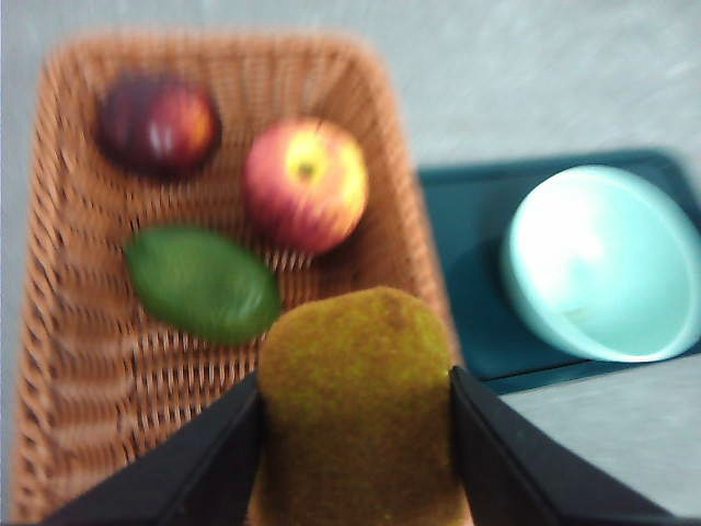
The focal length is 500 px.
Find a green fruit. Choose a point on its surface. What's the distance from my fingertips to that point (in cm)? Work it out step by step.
Where the fingertips would meet: pixel (362, 383), depth ≈ 12.3 cm
Green fruit: pixel (203, 283), depth ≈ 24.5 cm
Forward = object depth − fingertip depth = 24.5 − 12.3 = 12.2 cm
Right of the fingertips ≈ -7.8 cm
Down from the fingertips ≈ -2.0 cm
Straight-line distance = √(forward² + right² + down²) = √(12.2² + (-7.8)² + (-2.0)²) = 14.6 cm
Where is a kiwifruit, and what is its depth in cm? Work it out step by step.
Location: (356, 404)
Edge pixels: (267, 410), (447, 405)
Apparent size = √((447 − 267)² + (410 − 405)²) = 180 px
Physical size ≈ 3.8 cm
Depth = focal length × physical size ÷ apparent size = 500 × 3.8 ÷ 180 = 10.6 cm
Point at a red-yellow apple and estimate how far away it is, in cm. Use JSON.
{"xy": [307, 185], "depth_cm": 26.0}
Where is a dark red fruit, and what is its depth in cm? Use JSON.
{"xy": [156, 123], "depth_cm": 26.6}
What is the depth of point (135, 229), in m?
0.30
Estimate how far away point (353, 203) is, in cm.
26.6
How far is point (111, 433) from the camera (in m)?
0.24
